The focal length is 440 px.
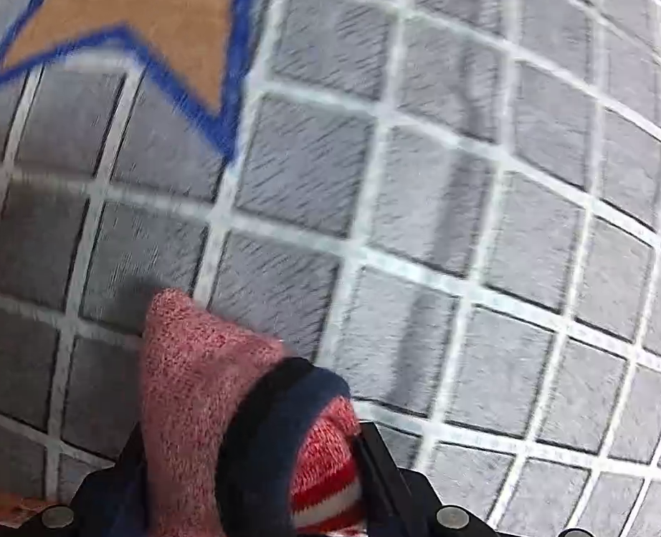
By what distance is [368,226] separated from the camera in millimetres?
135

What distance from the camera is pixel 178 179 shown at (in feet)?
0.427

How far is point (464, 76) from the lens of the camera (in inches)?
5.43

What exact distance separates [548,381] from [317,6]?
15.1 cm

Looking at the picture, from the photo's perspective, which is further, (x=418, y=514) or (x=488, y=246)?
(x=488, y=246)

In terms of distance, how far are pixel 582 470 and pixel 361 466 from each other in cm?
11.0

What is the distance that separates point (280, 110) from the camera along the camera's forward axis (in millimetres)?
133

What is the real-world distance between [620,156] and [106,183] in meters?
0.188

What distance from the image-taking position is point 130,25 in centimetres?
12.8

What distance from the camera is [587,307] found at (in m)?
0.142

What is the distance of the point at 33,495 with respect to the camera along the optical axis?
0.401 ft

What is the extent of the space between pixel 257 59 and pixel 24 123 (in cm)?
8.6

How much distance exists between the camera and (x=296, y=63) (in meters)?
0.133

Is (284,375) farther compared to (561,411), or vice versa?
(561,411)

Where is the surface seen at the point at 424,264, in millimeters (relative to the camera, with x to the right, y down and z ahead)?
(29, -2, 136)

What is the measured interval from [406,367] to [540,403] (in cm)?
5.4

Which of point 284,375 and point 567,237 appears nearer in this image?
point 284,375

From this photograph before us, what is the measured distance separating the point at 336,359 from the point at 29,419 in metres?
0.111

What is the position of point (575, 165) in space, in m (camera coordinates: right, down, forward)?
(0.091, -0.039, 0.141)

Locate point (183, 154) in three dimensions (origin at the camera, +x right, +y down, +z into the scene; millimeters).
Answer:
(-45, -37, 130)

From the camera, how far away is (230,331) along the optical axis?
102 mm
